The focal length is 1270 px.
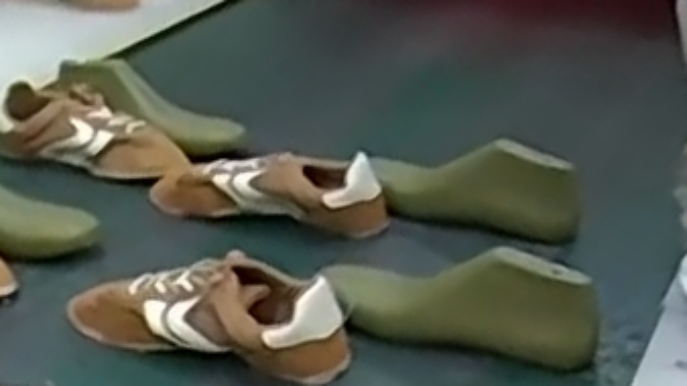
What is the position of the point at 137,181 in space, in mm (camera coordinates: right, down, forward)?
(-232, -12, 1443)

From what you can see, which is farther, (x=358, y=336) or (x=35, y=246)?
(x=35, y=246)

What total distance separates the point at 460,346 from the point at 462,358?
0.080 feet

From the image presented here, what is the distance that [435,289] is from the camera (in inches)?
43.14

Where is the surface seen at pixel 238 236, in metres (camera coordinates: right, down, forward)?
(-0.108, 0.045, 1.318)

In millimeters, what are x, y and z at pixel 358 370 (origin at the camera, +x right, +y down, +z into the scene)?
(13, 151, 1072)

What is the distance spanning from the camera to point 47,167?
1434mm

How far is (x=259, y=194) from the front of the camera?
131.8 centimetres

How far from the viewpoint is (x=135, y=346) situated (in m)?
1.075

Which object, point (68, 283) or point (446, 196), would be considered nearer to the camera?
point (68, 283)

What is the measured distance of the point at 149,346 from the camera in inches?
42.16

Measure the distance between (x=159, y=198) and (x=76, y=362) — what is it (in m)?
0.326

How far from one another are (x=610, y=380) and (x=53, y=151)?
70.8cm

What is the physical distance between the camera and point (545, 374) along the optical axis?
1.074 metres

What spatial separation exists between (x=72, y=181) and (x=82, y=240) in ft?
0.568

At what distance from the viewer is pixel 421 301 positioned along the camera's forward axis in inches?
43.56

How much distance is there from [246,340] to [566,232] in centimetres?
42.2

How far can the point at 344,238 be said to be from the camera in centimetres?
132.2

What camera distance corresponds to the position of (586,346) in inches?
42.37

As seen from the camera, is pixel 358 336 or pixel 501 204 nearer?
pixel 358 336

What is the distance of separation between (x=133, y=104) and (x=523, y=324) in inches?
25.07
